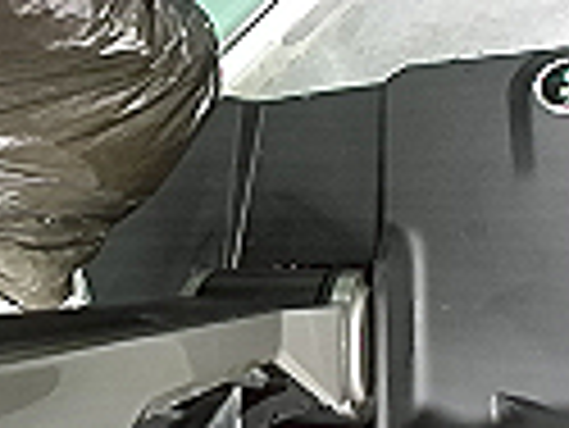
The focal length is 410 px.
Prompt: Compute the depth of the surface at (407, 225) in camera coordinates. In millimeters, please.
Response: 400 mm

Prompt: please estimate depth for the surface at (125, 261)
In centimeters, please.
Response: 54.1 cm

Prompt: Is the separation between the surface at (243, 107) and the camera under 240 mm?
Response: no

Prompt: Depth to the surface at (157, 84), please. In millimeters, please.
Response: 310 mm

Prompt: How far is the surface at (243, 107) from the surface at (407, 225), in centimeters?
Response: 28.4 cm

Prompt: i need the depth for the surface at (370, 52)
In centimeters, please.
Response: 75.6 cm

